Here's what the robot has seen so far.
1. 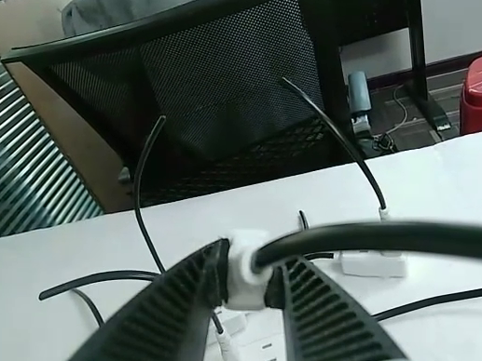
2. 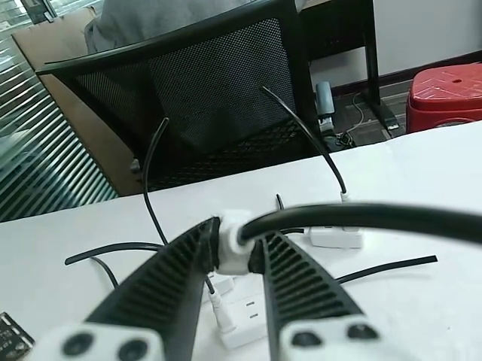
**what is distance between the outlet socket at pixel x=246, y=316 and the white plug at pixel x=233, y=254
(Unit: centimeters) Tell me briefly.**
About 17.2 cm.

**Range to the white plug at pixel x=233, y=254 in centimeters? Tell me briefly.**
The white plug at pixel x=233, y=254 sits about 12.5 cm away.

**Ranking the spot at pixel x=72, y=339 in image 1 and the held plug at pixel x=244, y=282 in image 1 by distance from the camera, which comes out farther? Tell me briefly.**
The spot at pixel x=72, y=339 in image 1 is the more distant one.

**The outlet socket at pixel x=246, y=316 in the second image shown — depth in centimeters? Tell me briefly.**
Somewhere near 27.5 cm.

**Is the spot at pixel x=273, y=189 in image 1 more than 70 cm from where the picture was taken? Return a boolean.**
false

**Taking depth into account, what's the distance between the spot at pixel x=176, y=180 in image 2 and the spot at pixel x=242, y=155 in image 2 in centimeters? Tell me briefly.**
I get 17.1 cm.

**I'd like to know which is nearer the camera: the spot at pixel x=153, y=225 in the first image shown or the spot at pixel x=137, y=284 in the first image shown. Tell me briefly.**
Looks like the spot at pixel x=137, y=284 in the first image shown.

